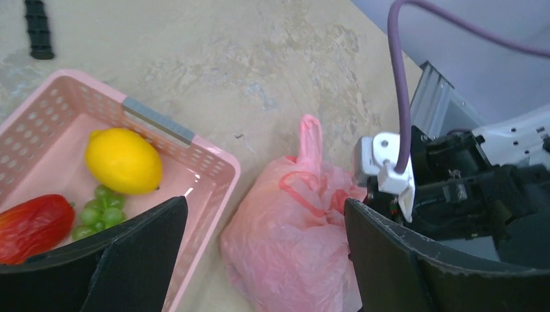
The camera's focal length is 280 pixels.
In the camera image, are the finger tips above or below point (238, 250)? Above
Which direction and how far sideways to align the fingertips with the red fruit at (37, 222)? 0.22 m left
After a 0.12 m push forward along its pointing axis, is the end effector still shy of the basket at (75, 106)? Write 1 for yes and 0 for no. 1
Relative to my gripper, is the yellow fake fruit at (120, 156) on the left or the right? Left
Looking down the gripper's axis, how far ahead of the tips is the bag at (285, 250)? About 0.05 m
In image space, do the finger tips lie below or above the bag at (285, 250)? Above
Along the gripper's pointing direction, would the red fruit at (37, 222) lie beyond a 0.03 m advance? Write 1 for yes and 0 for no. 1
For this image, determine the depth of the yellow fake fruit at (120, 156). About 0.29 m
